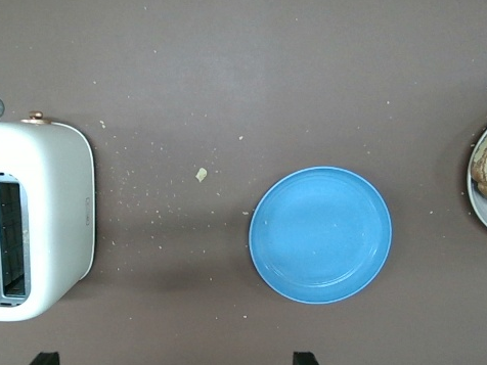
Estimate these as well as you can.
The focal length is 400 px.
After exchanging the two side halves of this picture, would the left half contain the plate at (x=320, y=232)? Yes
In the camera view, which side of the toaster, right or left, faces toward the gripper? Right
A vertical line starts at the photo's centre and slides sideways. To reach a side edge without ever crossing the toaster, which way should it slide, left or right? Right
